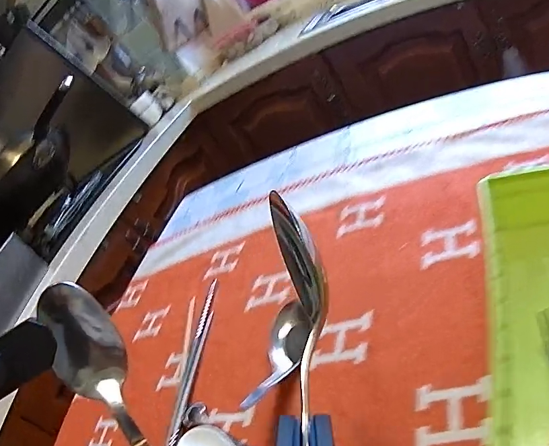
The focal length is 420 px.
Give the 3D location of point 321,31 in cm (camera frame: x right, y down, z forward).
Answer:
(9.5, -43.6, 85.0)

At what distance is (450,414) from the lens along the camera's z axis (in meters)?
0.203

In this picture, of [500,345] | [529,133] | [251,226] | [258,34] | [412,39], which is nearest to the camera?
[500,345]

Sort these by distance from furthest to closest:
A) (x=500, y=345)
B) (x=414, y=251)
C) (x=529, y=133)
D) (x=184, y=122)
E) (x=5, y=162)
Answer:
(x=184, y=122) > (x=5, y=162) > (x=529, y=133) > (x=414, y=251) > (x=500, y=345)

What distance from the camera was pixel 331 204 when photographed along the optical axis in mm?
449

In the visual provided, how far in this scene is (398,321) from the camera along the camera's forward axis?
11.00 inches

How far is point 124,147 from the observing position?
3.436 ft

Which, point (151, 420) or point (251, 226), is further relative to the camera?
point (251, 226)

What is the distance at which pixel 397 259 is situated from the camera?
0.329 m

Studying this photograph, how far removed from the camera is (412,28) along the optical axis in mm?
787

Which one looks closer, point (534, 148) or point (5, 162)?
point (534, 148)

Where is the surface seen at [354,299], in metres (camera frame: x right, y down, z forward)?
(0.064, 0.060, 0.322)

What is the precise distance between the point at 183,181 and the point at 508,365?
82.2 centimetres

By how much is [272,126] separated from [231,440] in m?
0.850

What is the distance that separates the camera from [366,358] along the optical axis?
0.270 meters

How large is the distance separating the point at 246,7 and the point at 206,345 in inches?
52.87

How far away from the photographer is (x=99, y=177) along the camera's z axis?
92.8 centimetres

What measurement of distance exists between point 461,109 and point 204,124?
0.707 m

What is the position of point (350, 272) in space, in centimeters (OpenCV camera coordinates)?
(6.5, 4.2, 35.0)

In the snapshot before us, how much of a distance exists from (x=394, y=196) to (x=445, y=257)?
114 millimetres

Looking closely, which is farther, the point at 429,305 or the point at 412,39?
the point at 412,39

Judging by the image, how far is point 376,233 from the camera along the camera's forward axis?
0.371 meters

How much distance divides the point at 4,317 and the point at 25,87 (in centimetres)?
67.7
